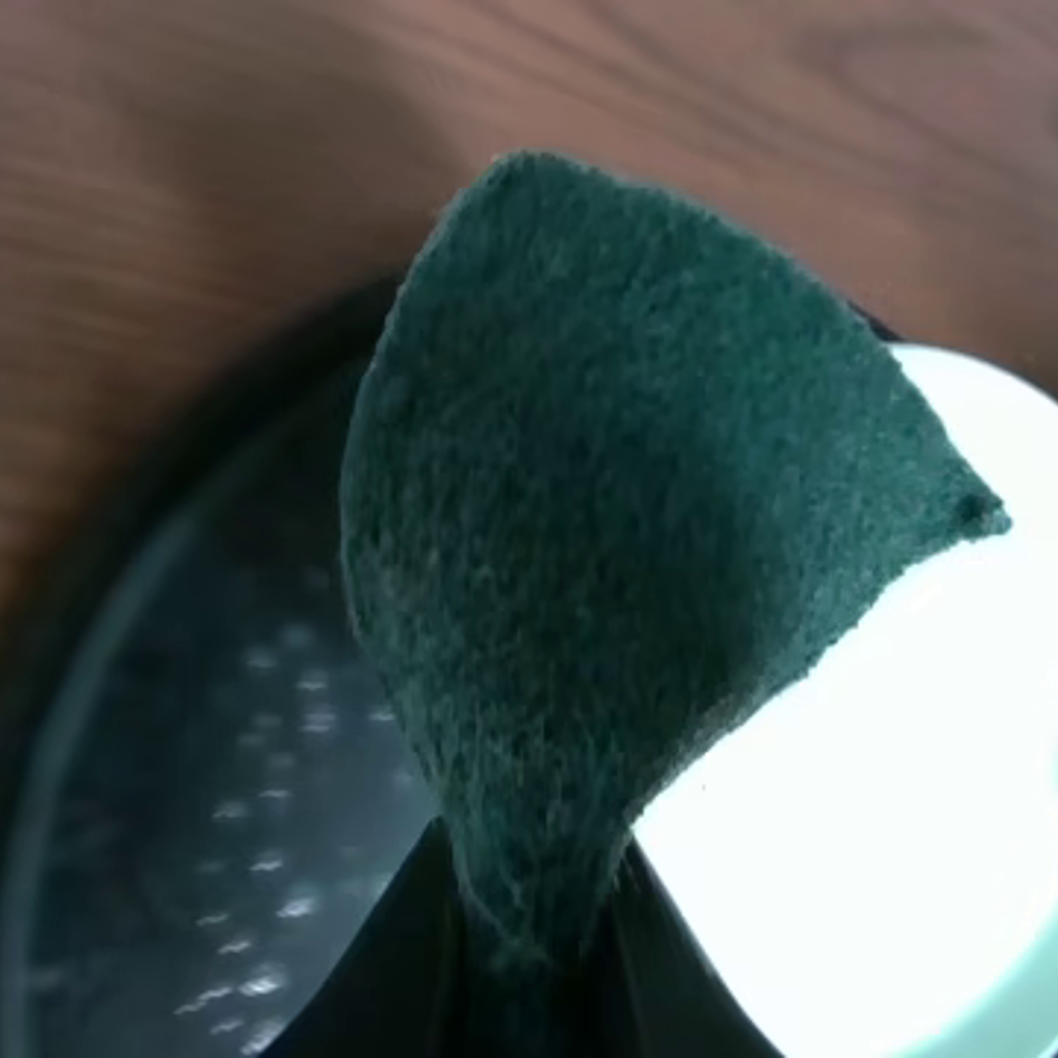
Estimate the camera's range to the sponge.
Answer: 9 centimetres
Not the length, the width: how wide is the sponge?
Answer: 6 centimetres
